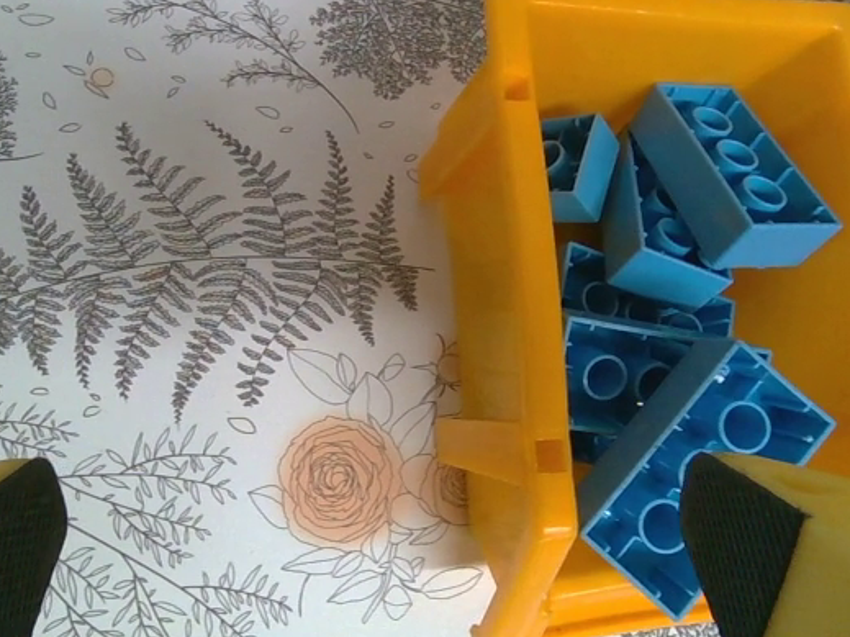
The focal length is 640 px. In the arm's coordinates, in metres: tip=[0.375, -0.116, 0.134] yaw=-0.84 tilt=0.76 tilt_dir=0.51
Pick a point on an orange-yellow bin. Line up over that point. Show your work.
Orange-yellow bin: at (575, 46)
Going straight down, the gripper lands at: (294, 463)
Error right in the image ≈ 0.076 m
Error up in the image ≈ 0.120 m
Image right, in the arm's axes = (cos(yaw), sin(yaw)) = (cos(-0.84), sin(-0.84)) = (0.667, -0.745)
Image up, in the arm's axes = (-sin(yaw), cos(yaw)) = (0.745, 0.667)
Move = error right × image right + error up × image up = 0.076 × (0.667, -0.745) + 0.120 × (0.745, 0.667) = (0.140, 0.023) m
New position = tip + move = (0.375, -0.116) + (0.140, 0.023) = (0.515, -0.093) m
Distance to move = √(0.140² + 0.023²) = 0.142 m
Lined up already (within 0.02 m)? 0.142 ≥ 0.02, so no
